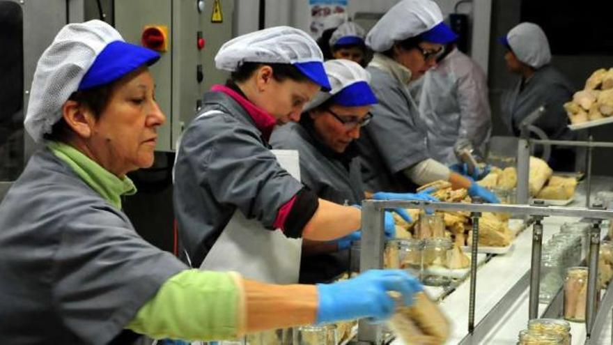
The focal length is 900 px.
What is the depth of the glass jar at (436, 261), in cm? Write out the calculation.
Edge pixels: (438, 237), (437, 286)
Physical span ≈ 12.8 cm
Span in pixels = √((438 − 437)² + (286 − 237)²) = 49 px
Distance = focal length × physical span ÷ span in pixels = 900 × 12.8 ÷ 49 = 235.1 cm
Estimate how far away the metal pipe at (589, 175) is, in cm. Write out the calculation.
Edge pixels: (590, 134), (587, 207)
Physical span ≈ 29.3 cm
Span in pixels = √((590 − 587)² + (207 − 134)²) = 73 px
Distance = focal length × physical span ÷ span in pixels = 900 × 29.3 ÷ 73 = 361.2 cm
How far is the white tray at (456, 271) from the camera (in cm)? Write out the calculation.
Edge pixels: (423, 275), (488, 257)
Physical span ≈ 17.8 cm
Span in pixels = √((488 − 423)² + (275 − 257)²) = 67 px
Distance = focal length × physical span ÷ span in pixels = 900 × 17.8 ÷ 67 = 239.1 cm
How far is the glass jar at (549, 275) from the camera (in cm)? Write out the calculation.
Edge pixels: (551, 253), (548, 303)
Physical span ≈ 12.7 cm
Span in pixels = √((551 − 548)² + (303 − 253)²) = 50 px
Distance = focal length × physical span ÷ span in pixels = 900 × 12.7 ÷ 50 = 228.6 cm
